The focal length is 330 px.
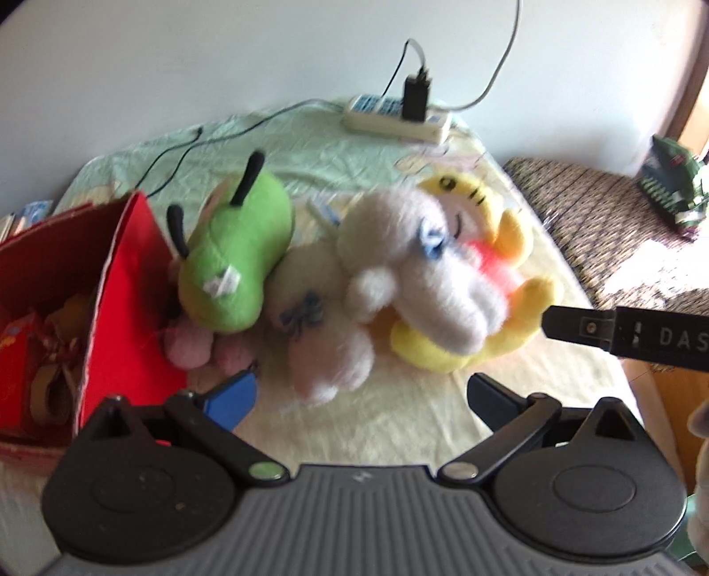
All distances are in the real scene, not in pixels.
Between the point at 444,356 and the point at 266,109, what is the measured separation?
1.795ft

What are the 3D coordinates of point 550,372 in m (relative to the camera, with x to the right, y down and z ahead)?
(0.167, 0.071, 0.258)

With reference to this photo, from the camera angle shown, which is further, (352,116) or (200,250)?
(352,116)

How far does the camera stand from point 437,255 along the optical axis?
7.23 inches

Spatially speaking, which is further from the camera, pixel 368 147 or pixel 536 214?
pixel 536 214

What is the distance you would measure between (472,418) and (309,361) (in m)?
0.14

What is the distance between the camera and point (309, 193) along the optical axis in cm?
37.9

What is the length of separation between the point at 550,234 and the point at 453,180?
0.41 m

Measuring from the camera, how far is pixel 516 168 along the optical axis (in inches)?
26.33

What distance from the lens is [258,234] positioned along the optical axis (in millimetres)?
198

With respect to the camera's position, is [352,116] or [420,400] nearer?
[420,400]

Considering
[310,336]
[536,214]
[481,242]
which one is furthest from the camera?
[536,214]

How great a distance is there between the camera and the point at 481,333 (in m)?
0.17

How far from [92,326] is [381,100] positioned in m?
0.52

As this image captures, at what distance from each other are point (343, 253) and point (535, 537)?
0.604 feet

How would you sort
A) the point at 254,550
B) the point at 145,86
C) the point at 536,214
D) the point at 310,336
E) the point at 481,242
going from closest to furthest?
the point at 254,550
the point at 310,336
the point at 481,242
the point at 145,86
the point at 536,214

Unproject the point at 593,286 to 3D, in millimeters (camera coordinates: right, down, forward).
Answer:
(398, -14, 477)

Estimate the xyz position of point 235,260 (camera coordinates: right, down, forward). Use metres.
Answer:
(-0.075, -0.019, 0.179)

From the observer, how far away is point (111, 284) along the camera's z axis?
0.488 feet

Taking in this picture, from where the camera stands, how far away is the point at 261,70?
1.524ft

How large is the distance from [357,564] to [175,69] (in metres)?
0.66

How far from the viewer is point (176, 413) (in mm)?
78

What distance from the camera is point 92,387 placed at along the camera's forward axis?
0.377 feet
